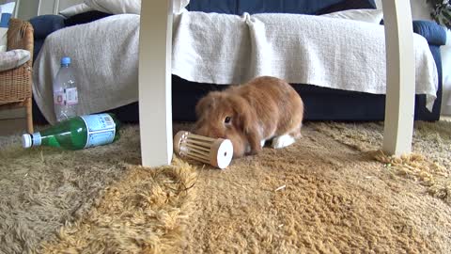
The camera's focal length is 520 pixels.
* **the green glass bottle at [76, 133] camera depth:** 1.51 m
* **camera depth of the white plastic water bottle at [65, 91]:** 1.84 m
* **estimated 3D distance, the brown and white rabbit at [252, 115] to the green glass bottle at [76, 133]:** 0.52 m
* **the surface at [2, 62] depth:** 1.66 m
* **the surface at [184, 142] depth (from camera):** 1.40 m
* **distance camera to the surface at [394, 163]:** 1.40 m
